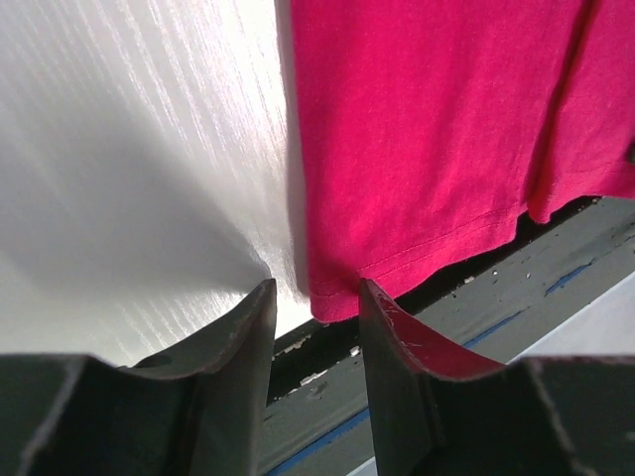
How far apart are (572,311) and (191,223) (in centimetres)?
31.3

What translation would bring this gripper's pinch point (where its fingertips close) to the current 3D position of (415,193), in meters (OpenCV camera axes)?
(0.041, -0.035, 0.008)

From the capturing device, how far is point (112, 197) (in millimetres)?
108

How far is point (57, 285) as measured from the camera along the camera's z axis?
112 mm

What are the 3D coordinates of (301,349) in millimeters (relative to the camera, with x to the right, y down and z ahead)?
(-9, 55, 185)

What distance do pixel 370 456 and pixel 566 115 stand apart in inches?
9.18

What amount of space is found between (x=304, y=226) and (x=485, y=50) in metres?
0.092

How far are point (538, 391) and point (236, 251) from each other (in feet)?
0.375

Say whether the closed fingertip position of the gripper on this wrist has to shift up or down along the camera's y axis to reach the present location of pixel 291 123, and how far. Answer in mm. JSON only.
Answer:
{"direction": "up", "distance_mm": 53}

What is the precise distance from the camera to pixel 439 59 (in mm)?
132

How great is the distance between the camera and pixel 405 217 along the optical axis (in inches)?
6.32

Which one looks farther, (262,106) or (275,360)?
(275,360)

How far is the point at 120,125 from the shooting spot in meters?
0.100

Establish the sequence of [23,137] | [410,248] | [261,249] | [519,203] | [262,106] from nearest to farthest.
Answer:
1. [23,137]
2. [262,106]
3. [261,249]
4. [410,248]
5. [519,203]

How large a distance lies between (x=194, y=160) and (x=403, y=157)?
7.6 cm

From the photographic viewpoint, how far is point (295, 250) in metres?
0.149

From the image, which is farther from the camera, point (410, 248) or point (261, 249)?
point (410, 248)

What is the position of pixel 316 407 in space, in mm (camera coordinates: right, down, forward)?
(-2, 91, 204)

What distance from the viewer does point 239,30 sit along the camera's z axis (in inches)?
4.01

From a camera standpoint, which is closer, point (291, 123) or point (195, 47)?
point (195, 47)

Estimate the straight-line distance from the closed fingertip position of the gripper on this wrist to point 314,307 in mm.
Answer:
18

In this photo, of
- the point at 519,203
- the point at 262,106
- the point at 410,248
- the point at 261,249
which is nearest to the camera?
the point at 262,106

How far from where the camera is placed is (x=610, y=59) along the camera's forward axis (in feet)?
0.574

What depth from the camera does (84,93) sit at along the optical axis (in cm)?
9.3

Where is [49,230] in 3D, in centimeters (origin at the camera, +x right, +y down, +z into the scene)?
(-7.3, -0.1, 10.4)

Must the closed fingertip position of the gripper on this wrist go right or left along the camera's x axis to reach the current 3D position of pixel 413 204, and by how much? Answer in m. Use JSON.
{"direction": "right", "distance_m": 0.040}

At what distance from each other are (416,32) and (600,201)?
197 millimetres
